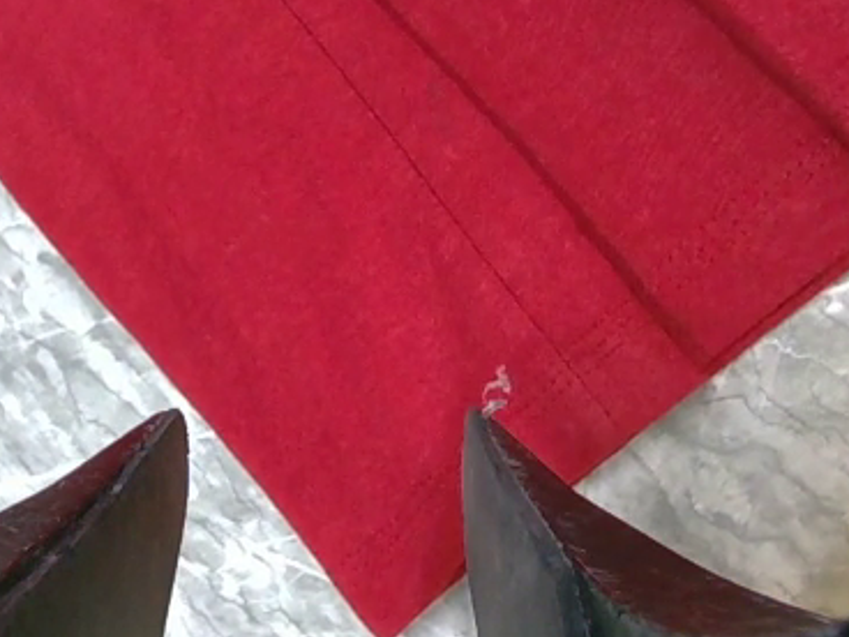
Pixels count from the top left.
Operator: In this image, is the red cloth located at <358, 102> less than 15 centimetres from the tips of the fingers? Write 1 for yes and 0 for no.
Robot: 1
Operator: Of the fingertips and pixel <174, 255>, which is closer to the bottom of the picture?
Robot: the fingertips
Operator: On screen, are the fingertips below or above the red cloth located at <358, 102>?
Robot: below
